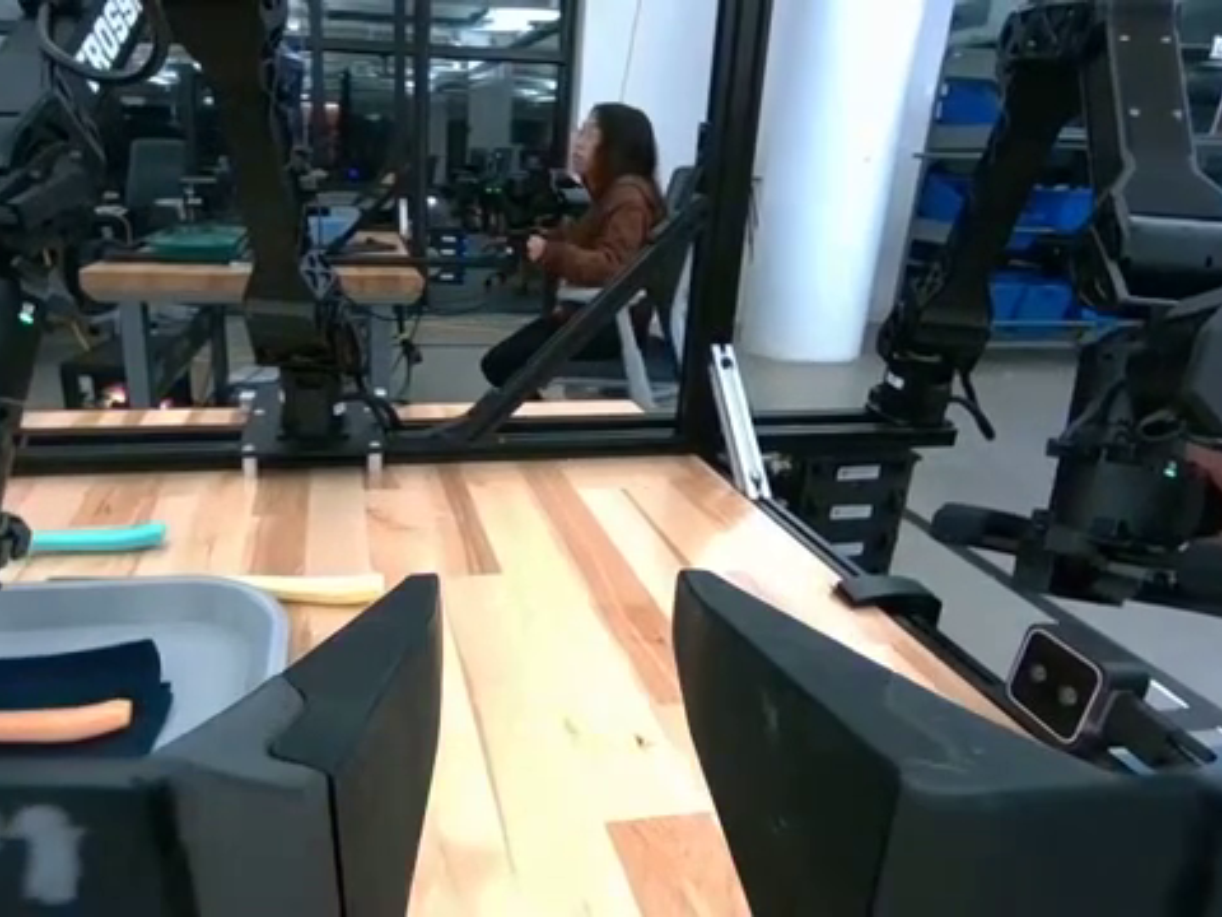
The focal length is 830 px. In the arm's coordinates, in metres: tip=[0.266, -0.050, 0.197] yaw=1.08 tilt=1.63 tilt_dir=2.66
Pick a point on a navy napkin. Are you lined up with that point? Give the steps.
Navy napkin: at (54, 686)
Going straight down, the gripper lands: below the image
Gap right in the image ≈ -0.226 m
Gap up in the image ≈ 0.262 m
Image right, in the arm's axes = (cos(yaw), sin(yaw)) = (cos(1.08), sin(1.08)) = (0.471, 0.882)
Image up, in the arm's axes = (-sin(yaw), cos(yaw)) = (-0.882, 0.471)
Move = gap right × image right + gap up × image up = -0.226 × (0.471, 0.882) + 0.262 × (-0.882, 0.471) = (-0.338, -0.076) m
Target = tip + move = (0.266, -0.050) + (-0.338, -0.076) = (-0.072, -0.126) m
Distance to move = √((-0.338)² + (-0.076)²) = 0.346 m
Lined up (within 0.02 m)? 0.346 ≥ 0.02, so no
